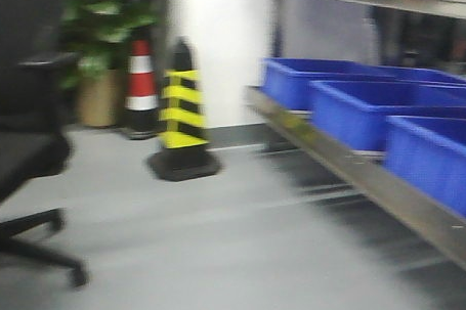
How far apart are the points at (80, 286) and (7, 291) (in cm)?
22.5
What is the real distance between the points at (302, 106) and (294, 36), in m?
0.622
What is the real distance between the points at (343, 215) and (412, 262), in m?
0.388
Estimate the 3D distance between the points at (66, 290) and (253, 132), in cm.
141.4
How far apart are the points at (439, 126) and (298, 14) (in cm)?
119.0
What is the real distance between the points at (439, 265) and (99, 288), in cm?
107.3
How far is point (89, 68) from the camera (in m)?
2.700
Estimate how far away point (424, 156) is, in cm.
136.9
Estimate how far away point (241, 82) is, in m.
2.547
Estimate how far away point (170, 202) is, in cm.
212.2
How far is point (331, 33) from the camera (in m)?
2.512
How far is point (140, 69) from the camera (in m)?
2.760
